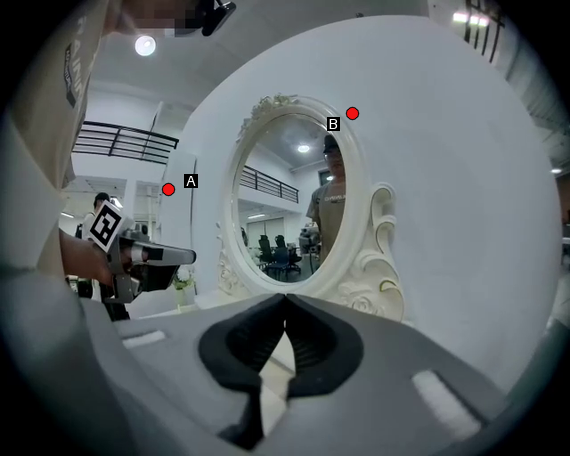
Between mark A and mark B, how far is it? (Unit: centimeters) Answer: They're about 132.0 centimetres apart.
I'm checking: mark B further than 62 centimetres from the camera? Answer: no
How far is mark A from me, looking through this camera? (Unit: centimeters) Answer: About 90.1 centimetres.
